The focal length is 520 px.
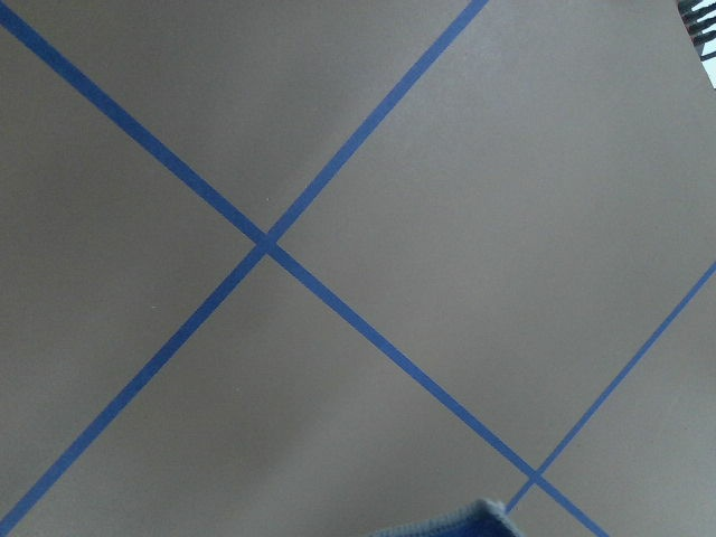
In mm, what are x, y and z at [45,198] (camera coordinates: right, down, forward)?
(-196, -46, 325)

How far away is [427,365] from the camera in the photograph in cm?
46.7

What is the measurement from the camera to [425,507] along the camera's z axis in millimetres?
510

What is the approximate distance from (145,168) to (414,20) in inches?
8.60

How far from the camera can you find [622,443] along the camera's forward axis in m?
0.597

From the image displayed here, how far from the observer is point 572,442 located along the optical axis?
56.4 centimetres

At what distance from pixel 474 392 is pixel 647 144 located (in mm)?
287

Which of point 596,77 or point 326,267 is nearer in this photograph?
point 326,267

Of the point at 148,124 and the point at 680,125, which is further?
the point at 680,125

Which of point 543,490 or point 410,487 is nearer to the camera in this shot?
point 410,487

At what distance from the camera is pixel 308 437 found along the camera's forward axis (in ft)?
1.443

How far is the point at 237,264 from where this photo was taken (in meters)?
0.380

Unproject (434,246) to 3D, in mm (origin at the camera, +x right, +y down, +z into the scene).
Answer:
(64, -21, 438)

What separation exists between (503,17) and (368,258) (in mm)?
217

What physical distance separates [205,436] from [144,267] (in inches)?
5.60

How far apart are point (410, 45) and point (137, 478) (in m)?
0.384

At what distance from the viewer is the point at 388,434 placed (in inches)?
18.53

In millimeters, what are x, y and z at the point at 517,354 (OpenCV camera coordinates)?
(153, 80, 502)

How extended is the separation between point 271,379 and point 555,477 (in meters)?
0.353

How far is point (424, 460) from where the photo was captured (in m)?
0.494

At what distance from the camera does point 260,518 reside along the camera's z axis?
44.3 centimetres

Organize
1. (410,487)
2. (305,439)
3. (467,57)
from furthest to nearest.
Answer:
(410,487) > (305,439) > (467,57)

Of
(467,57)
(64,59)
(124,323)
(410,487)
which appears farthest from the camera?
(410,487)
